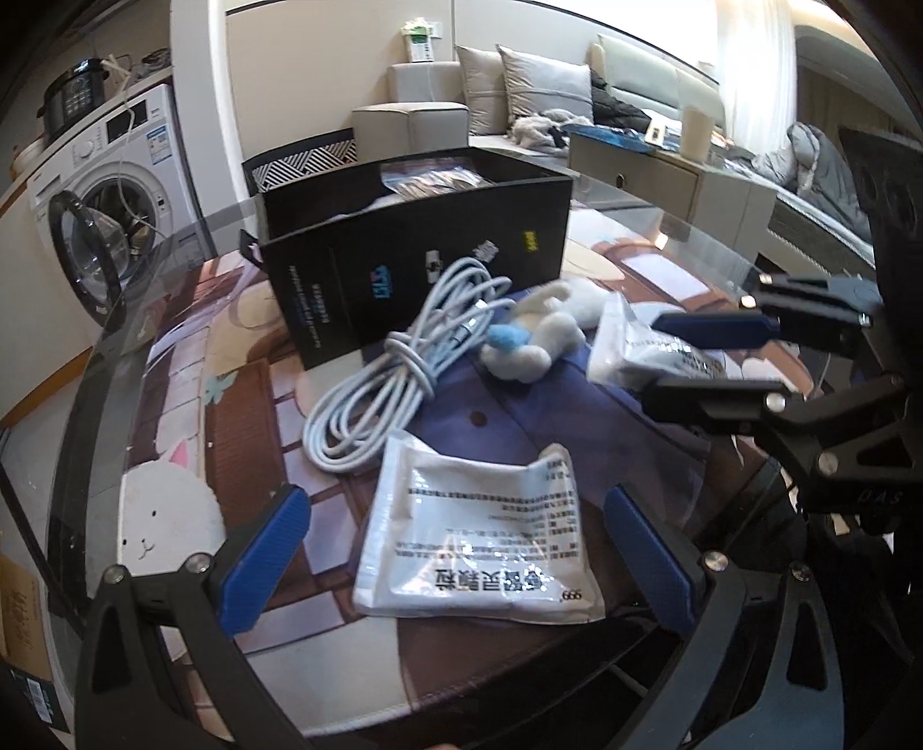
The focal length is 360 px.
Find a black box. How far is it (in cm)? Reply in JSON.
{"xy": [351, 280], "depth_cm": 15.7}
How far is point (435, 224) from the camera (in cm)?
16.0
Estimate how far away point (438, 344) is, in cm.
14.4
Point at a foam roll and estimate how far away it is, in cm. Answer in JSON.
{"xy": [697, 123], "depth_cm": 49.0}
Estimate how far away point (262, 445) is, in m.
0.146
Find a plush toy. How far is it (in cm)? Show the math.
Location: (546, 326)
Endpoints: (522, 299), (565, 354)
Apparent size = √((565 − 522)² + (354 − 299)²) = 70 px
Physical size ≈ 3.2 cm
Depth = focal length × physical size ÷ apparent size = 360 × 3.2 ÷ 70 = 16.5 cm
